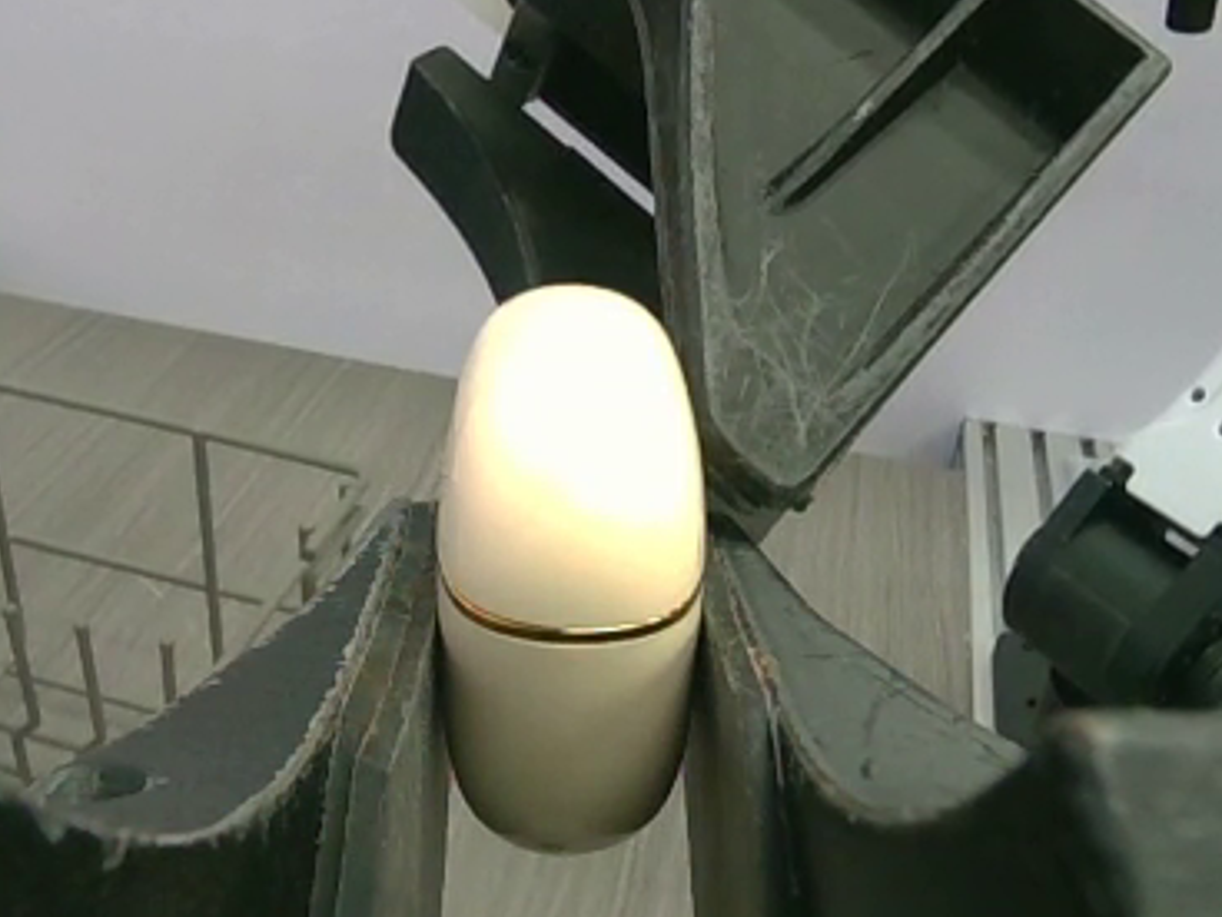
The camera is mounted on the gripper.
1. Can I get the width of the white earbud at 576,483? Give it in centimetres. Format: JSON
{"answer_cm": 2.1}
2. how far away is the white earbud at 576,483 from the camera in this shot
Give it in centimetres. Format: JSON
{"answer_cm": 10.2}
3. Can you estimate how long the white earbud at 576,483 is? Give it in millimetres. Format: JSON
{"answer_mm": 49}
